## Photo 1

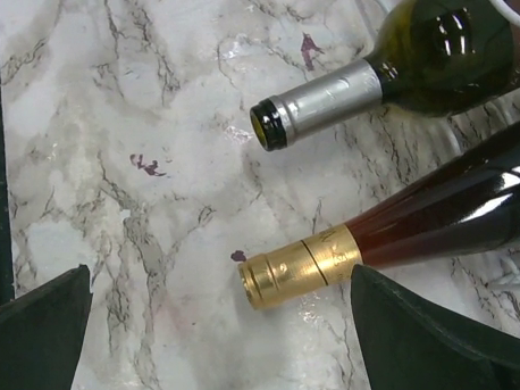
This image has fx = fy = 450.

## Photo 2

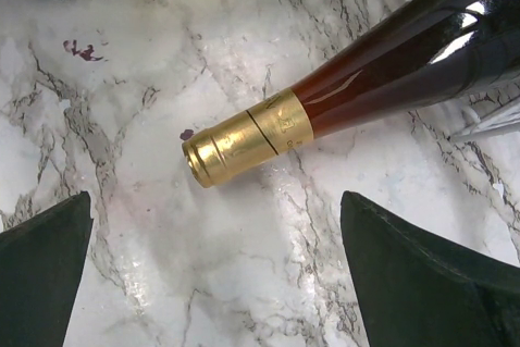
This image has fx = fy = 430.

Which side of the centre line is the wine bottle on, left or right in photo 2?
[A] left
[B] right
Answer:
B
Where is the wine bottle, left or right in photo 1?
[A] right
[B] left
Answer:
A
